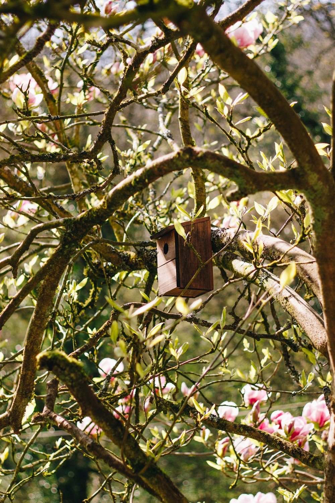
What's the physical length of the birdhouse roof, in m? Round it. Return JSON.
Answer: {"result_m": 0.2}
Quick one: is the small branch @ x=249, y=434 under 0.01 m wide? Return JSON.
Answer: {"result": false}
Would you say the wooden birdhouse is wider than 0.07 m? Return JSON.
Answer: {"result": true}
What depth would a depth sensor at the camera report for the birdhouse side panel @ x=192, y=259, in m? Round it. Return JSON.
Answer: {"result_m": 1.8}
